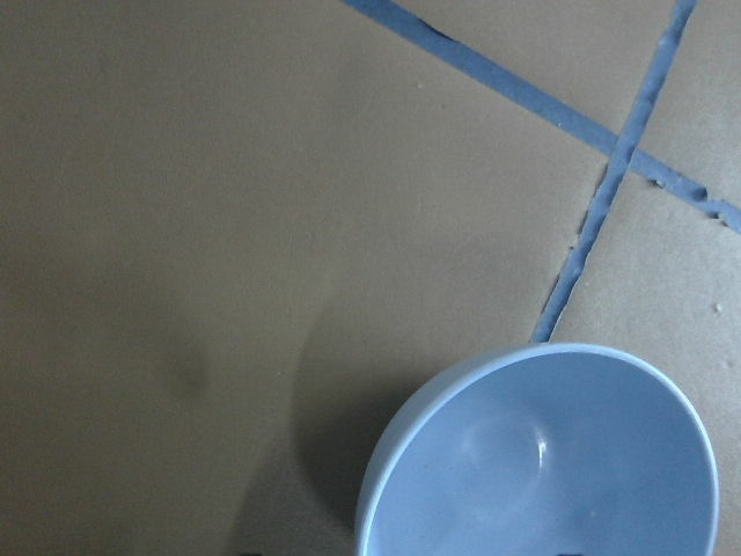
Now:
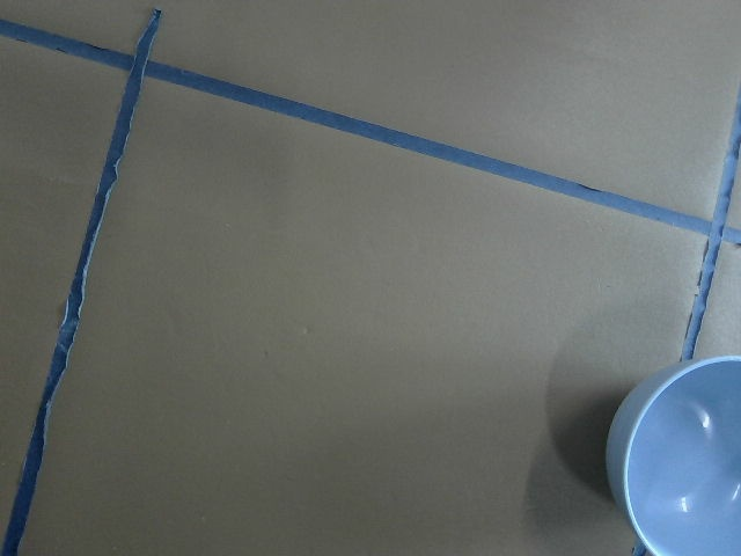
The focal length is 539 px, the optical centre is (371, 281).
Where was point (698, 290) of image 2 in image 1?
[577, 240]
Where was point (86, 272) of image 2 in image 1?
out of view
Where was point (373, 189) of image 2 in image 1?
out of view
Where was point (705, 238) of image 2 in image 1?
[604, 159]
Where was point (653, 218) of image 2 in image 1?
[530, 108]
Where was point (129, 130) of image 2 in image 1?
out of view
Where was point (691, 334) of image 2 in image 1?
[552, 308]
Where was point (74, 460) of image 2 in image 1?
out of view
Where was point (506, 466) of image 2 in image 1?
[202, 480]
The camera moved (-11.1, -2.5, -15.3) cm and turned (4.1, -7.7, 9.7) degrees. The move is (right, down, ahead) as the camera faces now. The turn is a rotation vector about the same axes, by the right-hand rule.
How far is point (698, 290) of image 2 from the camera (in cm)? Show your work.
Same point in image 1: (577, 240)
Lens distortion: small
With the camera's turn undone = (577, 240) rotated by (-4.1, 7.7, -9.7) degrees = (656, 235)
Parallax in y = 235 - 290 = -55 px
Pixels from centre = 235 - 281 = -46 px
Depth = (focal length * move down - pixels from centre * move ahead) / parallax = (539 * (-2.5) - (-46) * (-15.3)) / (-55) = (-1347.5 - 703.8) / (-55) = -2051.3 / (-55) = 37.3 cm
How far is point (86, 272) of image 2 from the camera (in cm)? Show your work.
Same point in image 1: out of view, so can't triangulate
Depth by eye: about 33.0 cm
